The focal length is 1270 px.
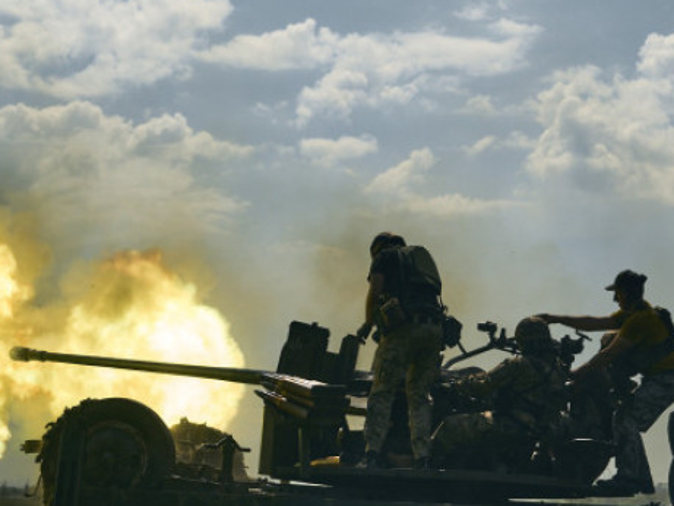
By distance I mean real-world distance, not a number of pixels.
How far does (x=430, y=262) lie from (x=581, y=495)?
2.35 meters

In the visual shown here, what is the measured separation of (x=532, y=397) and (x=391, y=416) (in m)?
1.21

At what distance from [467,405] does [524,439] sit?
652 millimetres

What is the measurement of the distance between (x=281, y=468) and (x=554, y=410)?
2.45 m

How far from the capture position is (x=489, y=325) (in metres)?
11.1

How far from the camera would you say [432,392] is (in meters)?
10.9

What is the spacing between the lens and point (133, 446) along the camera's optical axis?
10290mm

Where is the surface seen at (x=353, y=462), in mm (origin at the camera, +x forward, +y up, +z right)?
(10777, -1793, 137)

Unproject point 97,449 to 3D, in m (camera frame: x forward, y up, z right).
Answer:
(10.28, -1.58, -1.91)

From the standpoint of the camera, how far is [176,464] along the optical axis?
410 inches

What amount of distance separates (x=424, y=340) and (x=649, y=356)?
6.45 feet

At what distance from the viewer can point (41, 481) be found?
10.6m

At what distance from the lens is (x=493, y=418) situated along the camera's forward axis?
10545mm

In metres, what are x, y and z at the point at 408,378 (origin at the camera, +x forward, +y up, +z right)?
(10.58, -1.05, 0.60)

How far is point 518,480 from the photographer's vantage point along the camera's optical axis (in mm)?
10283

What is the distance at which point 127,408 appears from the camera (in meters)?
10.3

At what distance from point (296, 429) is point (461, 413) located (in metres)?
1.54

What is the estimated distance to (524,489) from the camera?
1045 cm
